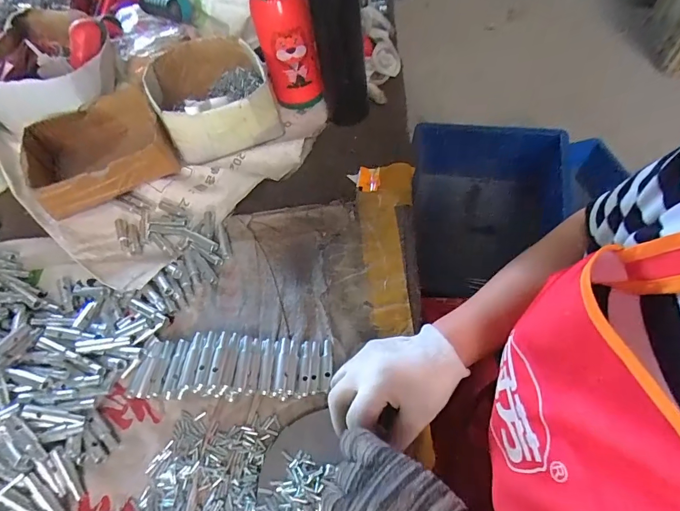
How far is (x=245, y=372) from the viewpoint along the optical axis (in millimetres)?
357

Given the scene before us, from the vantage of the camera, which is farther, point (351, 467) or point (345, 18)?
point (345, 18)

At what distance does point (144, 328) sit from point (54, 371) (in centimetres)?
8.4

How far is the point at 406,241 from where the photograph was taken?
0.453m

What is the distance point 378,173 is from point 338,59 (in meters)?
0.165

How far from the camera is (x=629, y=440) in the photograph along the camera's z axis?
0.195 metres

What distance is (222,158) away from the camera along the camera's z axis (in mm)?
542

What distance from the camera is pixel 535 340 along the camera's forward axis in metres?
0.257

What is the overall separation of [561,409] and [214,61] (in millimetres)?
583

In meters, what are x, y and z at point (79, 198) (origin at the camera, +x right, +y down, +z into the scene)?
(-0.323, -0.071, 0.478)

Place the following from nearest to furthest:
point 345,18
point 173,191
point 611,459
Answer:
point 611,459 < point 345,18 < point 173,191

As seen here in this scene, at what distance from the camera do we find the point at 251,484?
0.335 metres

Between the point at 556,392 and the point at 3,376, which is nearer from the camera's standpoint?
the point at 556,392

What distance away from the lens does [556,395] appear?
0.772ft

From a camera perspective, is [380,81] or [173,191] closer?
[173,191]

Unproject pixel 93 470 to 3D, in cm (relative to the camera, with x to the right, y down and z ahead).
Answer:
(-22.7, 19.8, 35.8)

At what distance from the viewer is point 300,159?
1.733ft

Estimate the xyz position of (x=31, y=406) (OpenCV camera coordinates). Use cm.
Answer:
(-28.5, 13.9, 35.8)

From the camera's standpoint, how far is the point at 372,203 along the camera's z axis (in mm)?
485

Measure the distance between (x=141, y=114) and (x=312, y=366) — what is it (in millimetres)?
442

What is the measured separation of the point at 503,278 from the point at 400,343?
0.389ft

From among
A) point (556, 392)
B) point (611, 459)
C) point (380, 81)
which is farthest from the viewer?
point (380, 81)

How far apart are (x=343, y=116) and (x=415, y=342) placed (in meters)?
0.390
